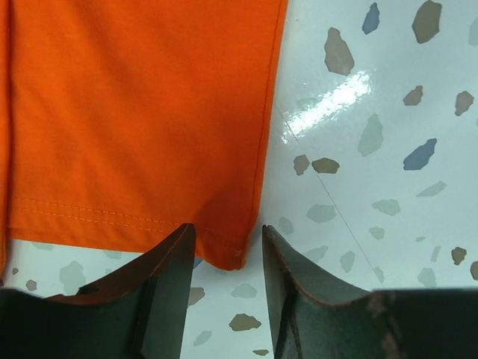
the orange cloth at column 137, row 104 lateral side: left
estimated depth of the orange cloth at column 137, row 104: 13 cm
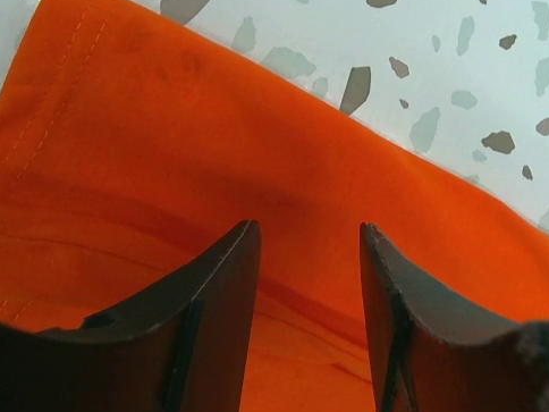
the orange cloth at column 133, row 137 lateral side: left
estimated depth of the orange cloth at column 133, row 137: 15 cm
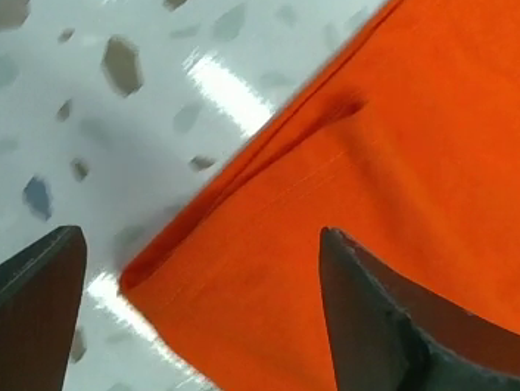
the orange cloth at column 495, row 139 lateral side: right
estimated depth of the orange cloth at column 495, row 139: 24 cm
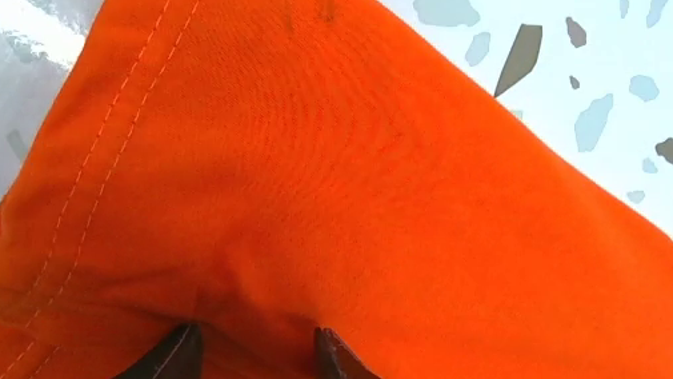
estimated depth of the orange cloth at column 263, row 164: 14 cm
